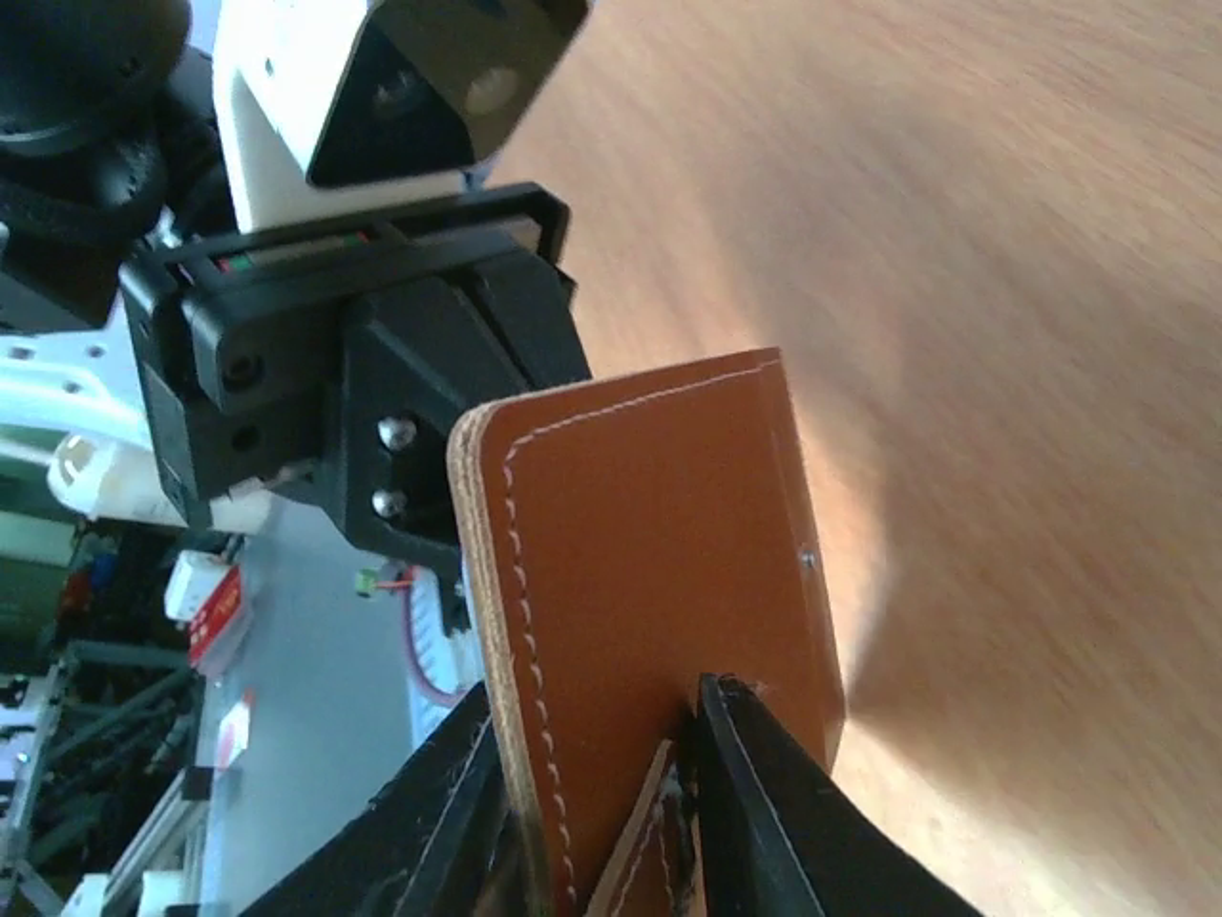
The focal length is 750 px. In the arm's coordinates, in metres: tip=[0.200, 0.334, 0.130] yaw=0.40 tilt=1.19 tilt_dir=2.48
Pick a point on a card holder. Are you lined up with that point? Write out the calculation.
Card holder: pixel (652, 556)
Spot straight below the gripper: (650, 724)
Gap right in the image ≈ 0.007 m
Gap up in the image ≈ 0.020 m
Image right, in the arm's axes = (cos(yaw), sin(yaw)) = (cos(0.40), sin(0.40)) = (0.921, 0.389)
Image up, in the arm's axes = (-sin(yaw), cos(yaw)) = (-0.389, 0.921)
Move = gap right × image right + gap up × image up = 0.007 × (0.921, 0.389) + 0.020 × (-0.389, 0.921) = (-0.001, 0.021) m
Target = tip + move = (0.200, 0.334) + (-0.001, 0.021) = (0.199, 0.355) m
Distance to move = √((-0.001)² + 0.021²) = 0.021 m
Lined up (within 0.02 m)? 0.021 ≥ 0.02, so no
